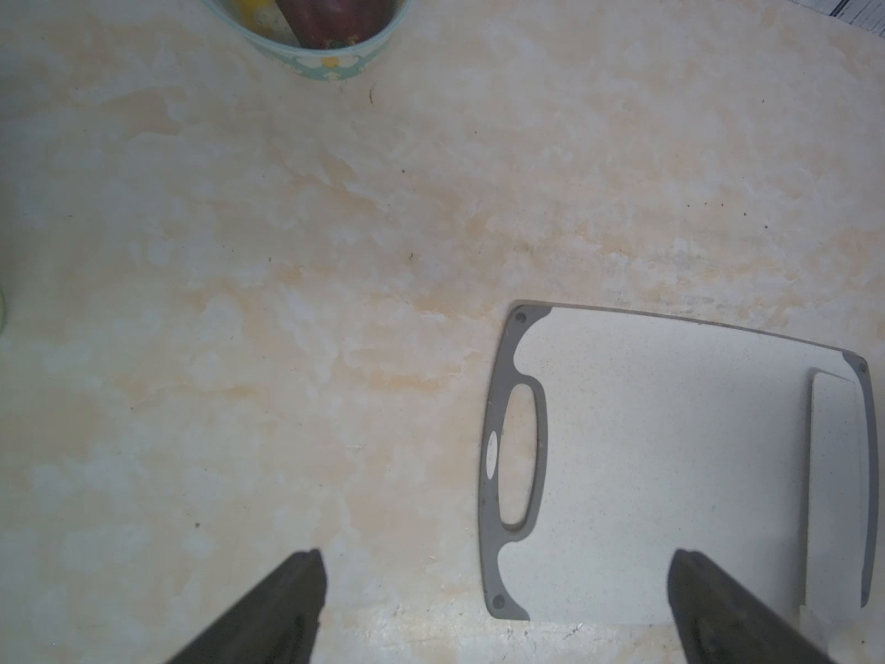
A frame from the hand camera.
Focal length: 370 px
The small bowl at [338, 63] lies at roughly 21 centimetres from the camera.
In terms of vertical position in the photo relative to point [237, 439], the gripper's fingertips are further down.
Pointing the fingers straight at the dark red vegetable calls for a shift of 8 centimetres left and 14 centimetres up.
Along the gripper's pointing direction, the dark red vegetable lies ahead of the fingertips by 18 centimetres.
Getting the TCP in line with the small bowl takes 8 centimetres left and 13 centimetres up.
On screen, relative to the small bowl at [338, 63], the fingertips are lower.
